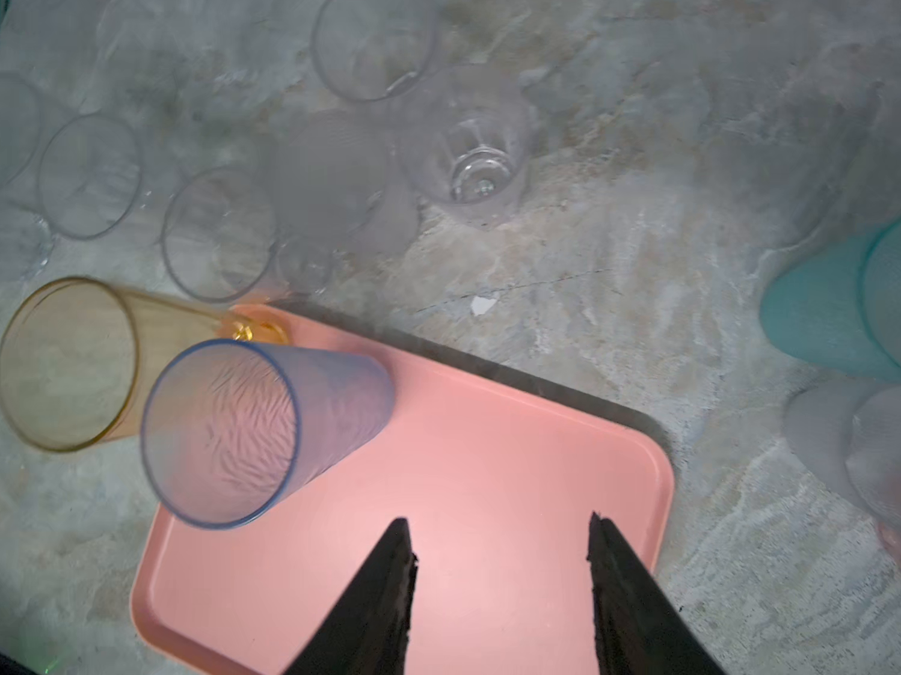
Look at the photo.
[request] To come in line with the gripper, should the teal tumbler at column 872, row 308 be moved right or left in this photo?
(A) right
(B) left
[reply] (B) left
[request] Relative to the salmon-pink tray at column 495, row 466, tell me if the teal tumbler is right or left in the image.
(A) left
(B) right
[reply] (B) right
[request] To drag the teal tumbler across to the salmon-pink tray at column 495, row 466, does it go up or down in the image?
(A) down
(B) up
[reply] (A) down
